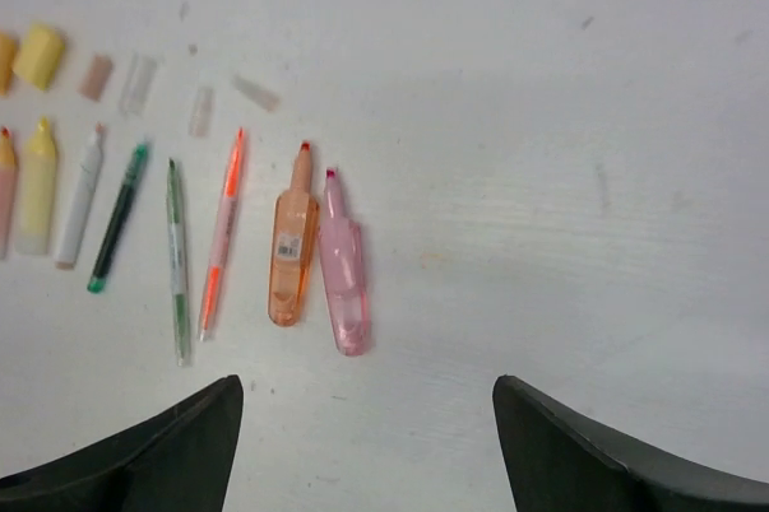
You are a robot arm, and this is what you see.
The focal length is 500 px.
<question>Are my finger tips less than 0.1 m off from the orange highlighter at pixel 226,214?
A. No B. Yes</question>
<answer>A. No</answer>
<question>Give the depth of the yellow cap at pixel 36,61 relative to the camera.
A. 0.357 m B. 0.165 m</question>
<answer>A. 0.357 m</answer>
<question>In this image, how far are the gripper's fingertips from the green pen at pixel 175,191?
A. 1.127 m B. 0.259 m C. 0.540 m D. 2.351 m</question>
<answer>B. 0.259 m</answer>
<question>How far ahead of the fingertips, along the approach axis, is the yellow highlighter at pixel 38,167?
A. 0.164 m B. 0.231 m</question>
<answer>B. 0.231 m</answer>
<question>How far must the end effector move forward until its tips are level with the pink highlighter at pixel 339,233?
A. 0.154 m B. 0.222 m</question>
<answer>A. 0.154 m</answer>
